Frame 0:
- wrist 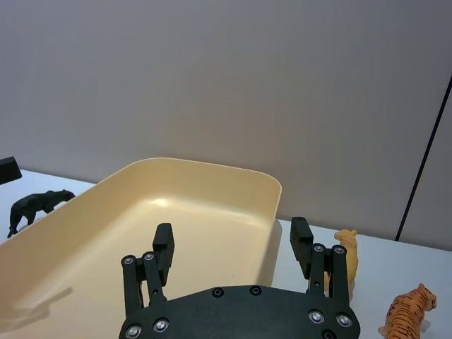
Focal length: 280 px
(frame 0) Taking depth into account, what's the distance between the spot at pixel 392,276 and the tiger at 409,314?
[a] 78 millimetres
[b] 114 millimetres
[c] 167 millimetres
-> [b]
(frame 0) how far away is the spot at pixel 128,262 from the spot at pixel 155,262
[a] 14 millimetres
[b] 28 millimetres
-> [a]
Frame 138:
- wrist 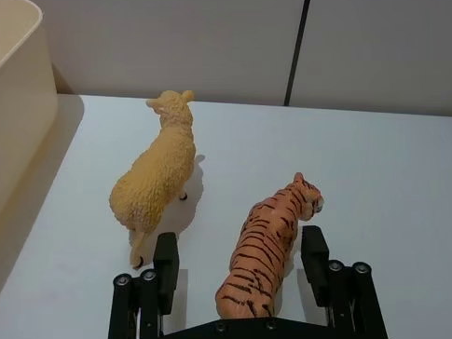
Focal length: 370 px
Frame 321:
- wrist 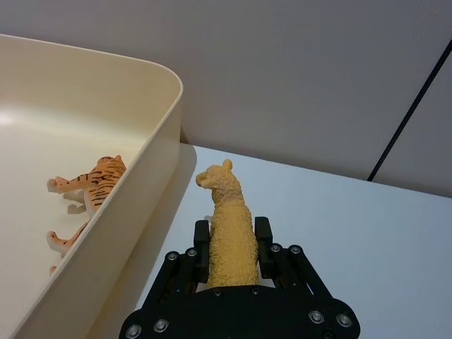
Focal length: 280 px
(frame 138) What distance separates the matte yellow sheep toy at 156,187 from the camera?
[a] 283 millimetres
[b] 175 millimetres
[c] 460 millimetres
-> [b]
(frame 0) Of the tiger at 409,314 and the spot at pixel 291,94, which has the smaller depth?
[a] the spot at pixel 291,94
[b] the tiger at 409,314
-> [b]
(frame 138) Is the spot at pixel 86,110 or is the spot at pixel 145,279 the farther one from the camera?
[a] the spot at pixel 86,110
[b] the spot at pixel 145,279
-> [a]
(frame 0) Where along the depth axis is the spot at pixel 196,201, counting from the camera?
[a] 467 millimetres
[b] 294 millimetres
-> [a]
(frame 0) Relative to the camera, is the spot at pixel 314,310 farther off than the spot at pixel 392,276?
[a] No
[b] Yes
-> [a]
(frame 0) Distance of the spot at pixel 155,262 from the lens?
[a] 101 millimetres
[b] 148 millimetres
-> [b]
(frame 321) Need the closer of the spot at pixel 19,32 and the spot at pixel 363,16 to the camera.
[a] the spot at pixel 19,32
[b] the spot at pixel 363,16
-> [b]
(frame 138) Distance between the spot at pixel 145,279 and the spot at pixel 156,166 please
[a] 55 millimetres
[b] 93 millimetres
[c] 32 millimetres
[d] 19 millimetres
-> [a]
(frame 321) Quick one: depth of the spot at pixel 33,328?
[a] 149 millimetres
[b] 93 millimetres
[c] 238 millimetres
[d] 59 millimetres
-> [b]
